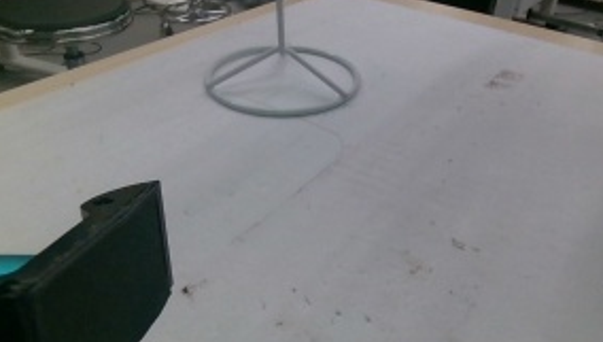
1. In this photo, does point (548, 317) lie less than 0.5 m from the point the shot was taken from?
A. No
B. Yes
B
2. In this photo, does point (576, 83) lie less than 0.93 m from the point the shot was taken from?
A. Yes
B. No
A
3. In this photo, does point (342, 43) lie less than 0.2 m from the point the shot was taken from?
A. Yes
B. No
B
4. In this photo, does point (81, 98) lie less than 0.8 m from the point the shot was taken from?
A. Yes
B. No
A
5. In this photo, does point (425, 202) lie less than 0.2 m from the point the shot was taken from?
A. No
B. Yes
A
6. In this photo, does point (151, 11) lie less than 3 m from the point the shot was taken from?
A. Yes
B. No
A
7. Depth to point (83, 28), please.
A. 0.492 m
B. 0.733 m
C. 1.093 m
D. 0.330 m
C
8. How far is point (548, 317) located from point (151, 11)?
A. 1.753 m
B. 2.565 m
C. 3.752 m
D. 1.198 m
B
